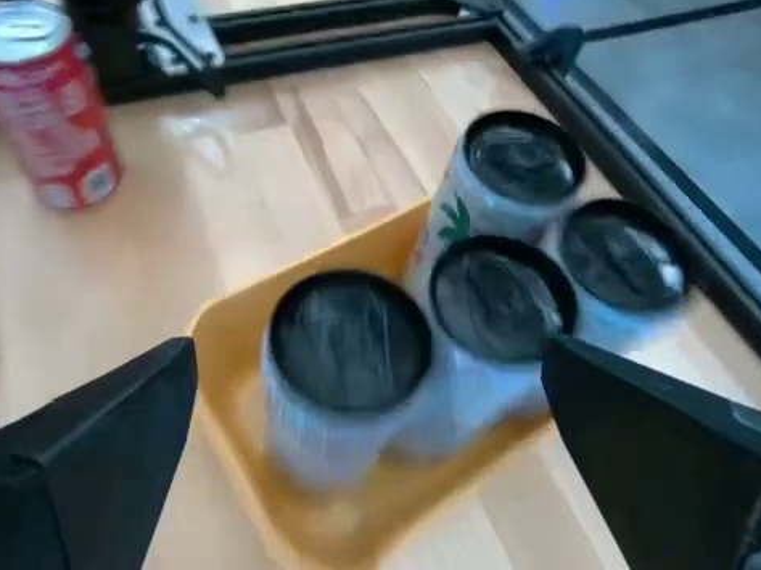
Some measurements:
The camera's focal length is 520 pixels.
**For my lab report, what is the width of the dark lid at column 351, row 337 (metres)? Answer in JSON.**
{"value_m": 0.055}

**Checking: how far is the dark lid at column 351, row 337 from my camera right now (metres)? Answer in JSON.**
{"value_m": 0.178}

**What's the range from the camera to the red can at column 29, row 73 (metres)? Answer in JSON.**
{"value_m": 0.283}

